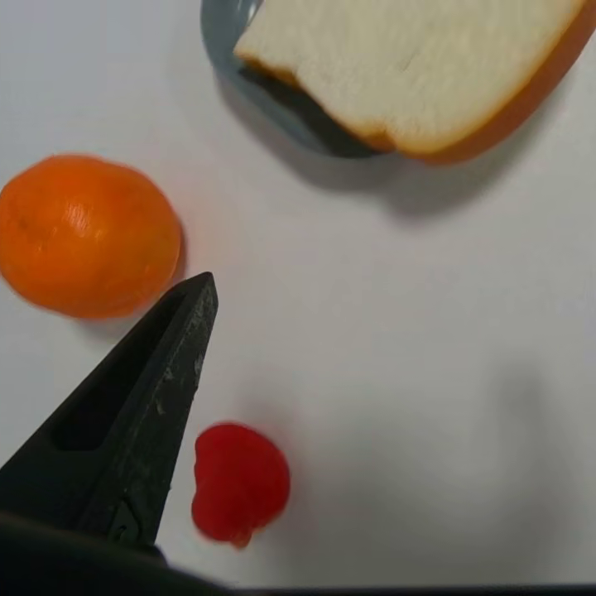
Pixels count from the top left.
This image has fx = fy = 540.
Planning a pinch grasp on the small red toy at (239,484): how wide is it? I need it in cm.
About 4.2 cm
